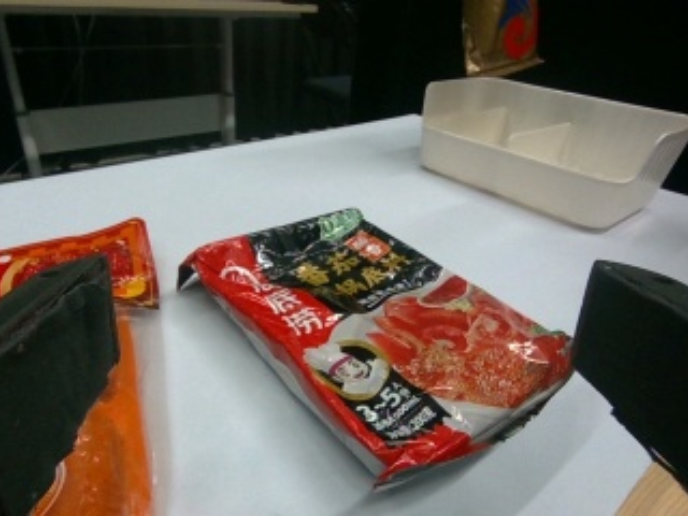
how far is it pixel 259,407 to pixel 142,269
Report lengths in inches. 5.1 in
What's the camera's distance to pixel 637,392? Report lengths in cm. 8.2 cm
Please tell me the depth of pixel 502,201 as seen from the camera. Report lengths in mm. 494 mm
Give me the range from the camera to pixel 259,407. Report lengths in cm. 22.8 cm
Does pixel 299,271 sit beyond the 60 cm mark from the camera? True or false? false
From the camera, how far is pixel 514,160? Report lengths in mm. 462 mm
